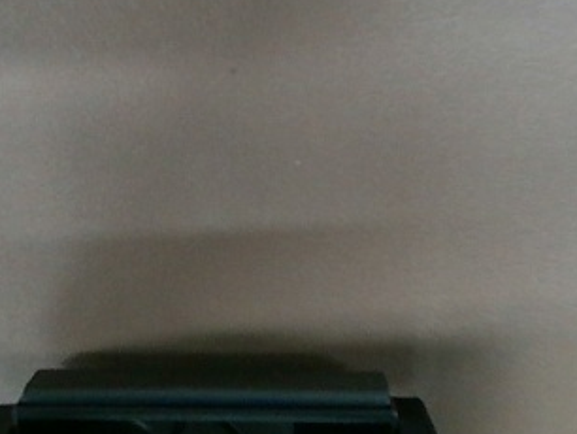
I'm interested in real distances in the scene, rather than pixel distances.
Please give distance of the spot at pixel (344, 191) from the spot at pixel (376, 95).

around 2 centimetres

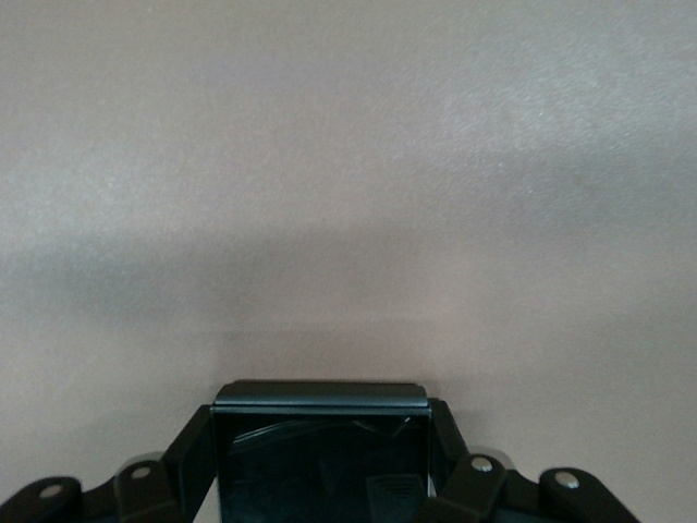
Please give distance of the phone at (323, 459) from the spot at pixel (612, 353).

around 10 centimetres

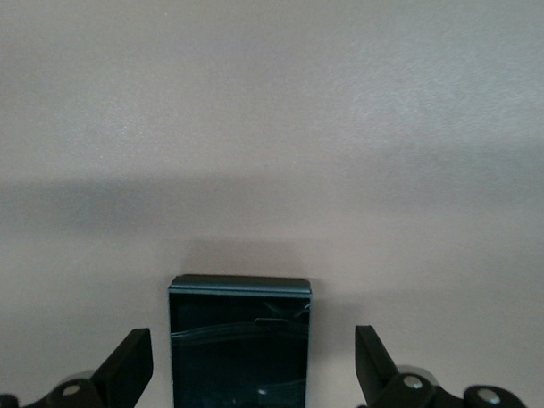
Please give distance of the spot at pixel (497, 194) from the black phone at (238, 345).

around 15 centimetres

